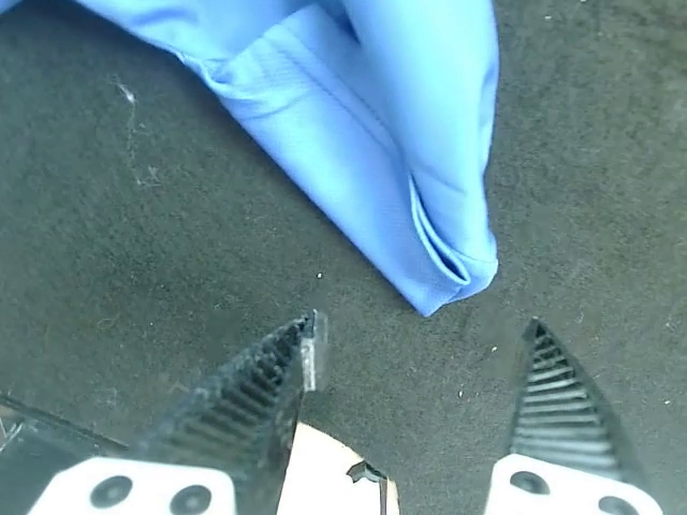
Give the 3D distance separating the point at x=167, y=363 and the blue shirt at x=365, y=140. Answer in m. 0.134m
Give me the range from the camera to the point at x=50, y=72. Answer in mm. 178mm
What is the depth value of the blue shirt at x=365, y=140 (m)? 0.174m
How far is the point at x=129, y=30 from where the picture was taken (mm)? 163mm
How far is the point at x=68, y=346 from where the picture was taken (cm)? 22.0cm
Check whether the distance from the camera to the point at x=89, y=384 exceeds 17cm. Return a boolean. true
